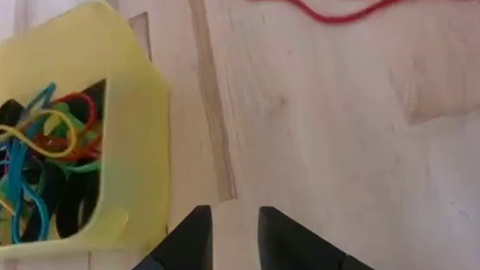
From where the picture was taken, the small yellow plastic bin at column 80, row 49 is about 228 mm away.
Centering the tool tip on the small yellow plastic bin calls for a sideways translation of 84 mm to the left.
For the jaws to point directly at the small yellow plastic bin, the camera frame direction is up.
